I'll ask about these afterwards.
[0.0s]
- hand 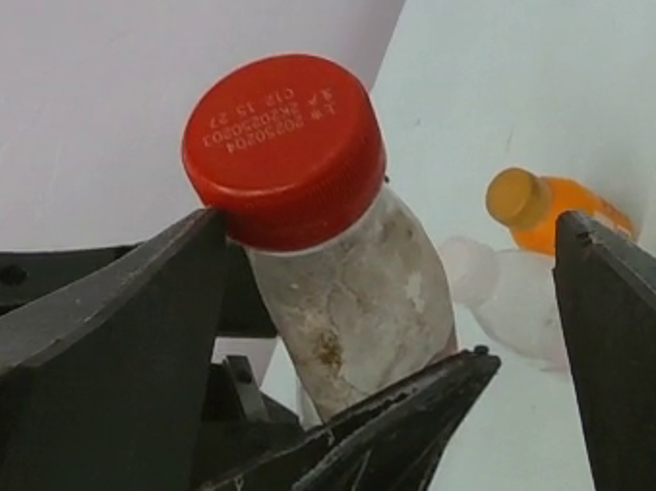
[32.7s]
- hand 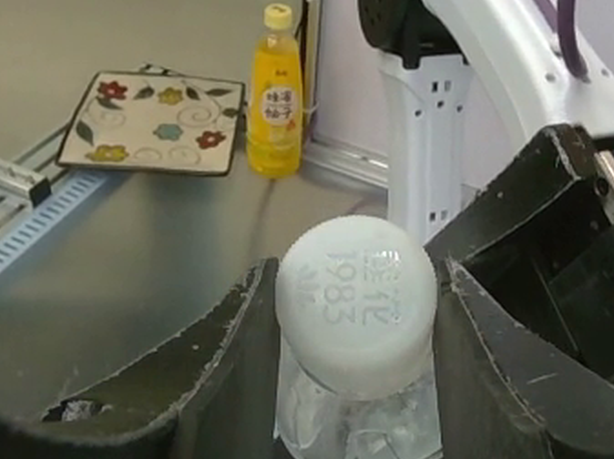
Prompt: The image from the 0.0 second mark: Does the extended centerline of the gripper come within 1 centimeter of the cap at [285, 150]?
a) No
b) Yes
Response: a) No

